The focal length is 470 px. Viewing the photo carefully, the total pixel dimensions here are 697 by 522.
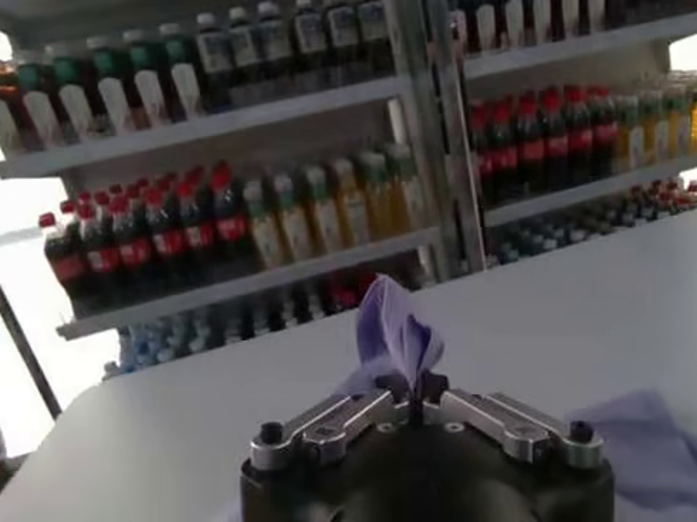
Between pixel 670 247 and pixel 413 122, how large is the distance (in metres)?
0.673

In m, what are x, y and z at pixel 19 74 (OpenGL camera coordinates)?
(-0.648, 0.368, -0.973)

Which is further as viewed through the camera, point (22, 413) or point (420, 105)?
point (22, 413)

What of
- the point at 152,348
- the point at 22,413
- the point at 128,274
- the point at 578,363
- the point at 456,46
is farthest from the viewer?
the point at 22,413

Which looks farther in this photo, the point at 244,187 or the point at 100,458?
the point at 244,187

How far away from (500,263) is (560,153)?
12.62 inches

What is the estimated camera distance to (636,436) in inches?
11.74

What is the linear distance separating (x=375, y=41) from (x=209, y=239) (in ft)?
1.902

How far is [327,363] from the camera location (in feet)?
1.632

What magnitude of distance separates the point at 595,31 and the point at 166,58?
1.008 metres

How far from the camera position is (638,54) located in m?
1.474

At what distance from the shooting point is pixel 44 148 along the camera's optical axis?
3.331ft

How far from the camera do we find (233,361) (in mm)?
553

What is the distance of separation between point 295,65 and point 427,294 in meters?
0.694

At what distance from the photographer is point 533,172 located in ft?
3.802

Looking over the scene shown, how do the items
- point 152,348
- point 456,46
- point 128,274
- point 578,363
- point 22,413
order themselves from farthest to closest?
point 22,413 → point 152,348 → point 128,274 → point 456,46 → point 578,363

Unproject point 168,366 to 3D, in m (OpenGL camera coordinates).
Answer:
(-0.216, -0.128, -0.578)

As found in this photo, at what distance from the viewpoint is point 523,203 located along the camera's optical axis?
1144 mm

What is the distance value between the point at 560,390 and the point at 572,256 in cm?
29.3

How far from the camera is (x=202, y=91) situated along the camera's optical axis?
1036 mm

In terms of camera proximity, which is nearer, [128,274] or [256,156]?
[128,274]

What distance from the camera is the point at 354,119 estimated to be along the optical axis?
4.528 ft

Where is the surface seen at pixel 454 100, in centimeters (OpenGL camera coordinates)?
(22.2, 33.3, -96.1)
